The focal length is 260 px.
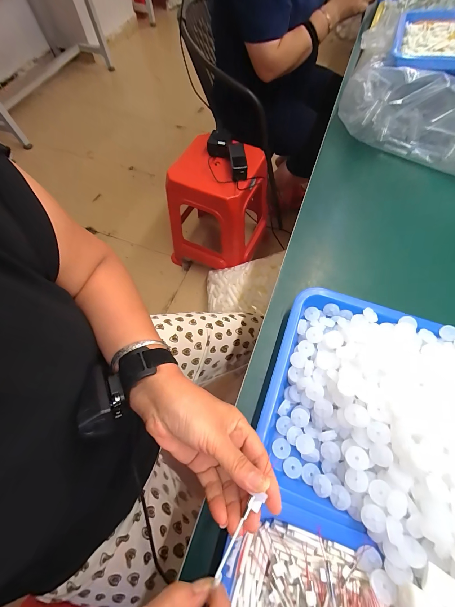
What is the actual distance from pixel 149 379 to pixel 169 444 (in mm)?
63

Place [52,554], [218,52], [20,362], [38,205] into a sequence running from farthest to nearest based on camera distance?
[218,52], [52,554], [38,205], [20,362]

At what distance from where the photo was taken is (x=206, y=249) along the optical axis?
3.766ft

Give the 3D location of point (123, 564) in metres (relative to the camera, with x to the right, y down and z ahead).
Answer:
(-0.156, 0.391, 0.384)

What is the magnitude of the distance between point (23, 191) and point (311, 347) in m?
0.344

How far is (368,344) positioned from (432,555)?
7.53 inches

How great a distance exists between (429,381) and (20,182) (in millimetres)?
453

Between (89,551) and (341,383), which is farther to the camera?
(89,551)

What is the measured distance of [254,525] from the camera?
21.1 cm

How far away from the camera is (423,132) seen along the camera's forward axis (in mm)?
514

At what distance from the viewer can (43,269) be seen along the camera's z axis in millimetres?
244

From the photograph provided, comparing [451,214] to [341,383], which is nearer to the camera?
[341,383]

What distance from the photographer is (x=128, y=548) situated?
0.391 meters

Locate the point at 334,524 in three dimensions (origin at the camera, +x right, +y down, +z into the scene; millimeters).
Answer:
(106, 220, 256)

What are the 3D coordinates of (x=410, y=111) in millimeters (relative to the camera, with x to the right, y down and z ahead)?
(352, -368, 493)

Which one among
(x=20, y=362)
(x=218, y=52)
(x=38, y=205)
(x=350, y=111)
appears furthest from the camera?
(x=218, y=52)

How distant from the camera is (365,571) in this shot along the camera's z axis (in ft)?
0.793

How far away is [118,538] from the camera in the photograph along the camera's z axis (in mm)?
389

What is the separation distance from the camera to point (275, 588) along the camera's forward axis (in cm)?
24.1

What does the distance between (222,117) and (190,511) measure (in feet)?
4.578

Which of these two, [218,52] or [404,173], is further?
[218,52]

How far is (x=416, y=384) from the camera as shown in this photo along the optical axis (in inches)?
11.25

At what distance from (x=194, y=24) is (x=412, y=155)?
1085 mm
